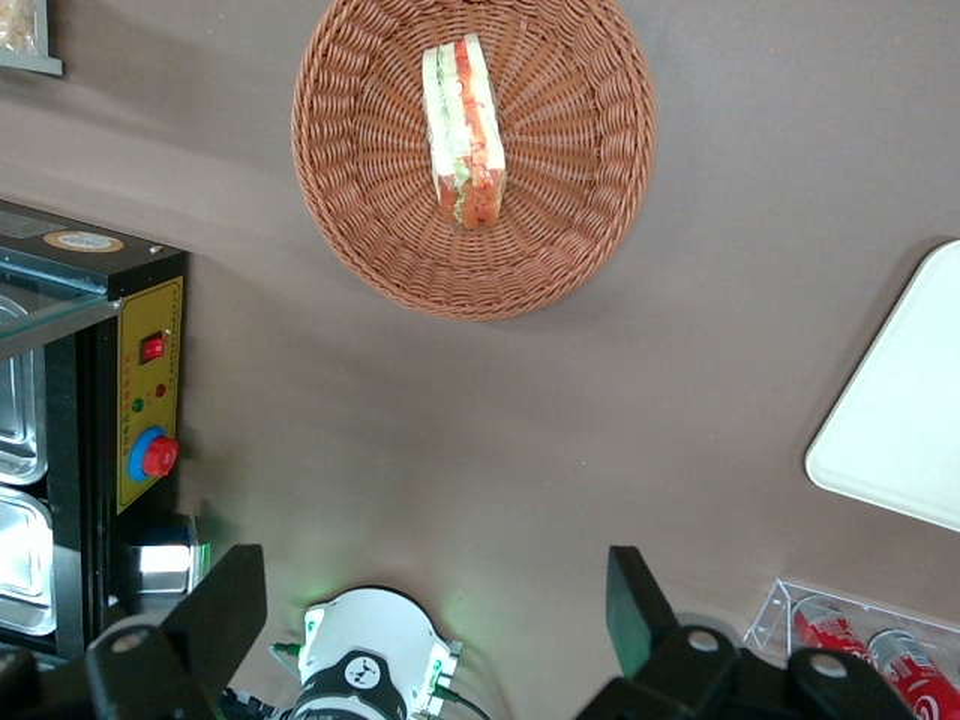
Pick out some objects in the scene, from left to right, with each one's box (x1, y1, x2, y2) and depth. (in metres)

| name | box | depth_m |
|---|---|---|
| silver metal tray | [0, 296, 46, 486] | 0.566 |
| brown wicker basket | [292, 0, 654, 320] | 0.483 |
| wrapped sandwich | [423, 34, 506, 230] | 0.403 |
| clear plastic bin | [744, 579, 960, 688] | 0.677 |
| red soda can | [792, 596, 876, 668] | 0.622 |
| white plastic tray | [806, 240, 960, 531] | 0.574 |
| red soda can | [868, 630, 960, 720] | 0.642 |

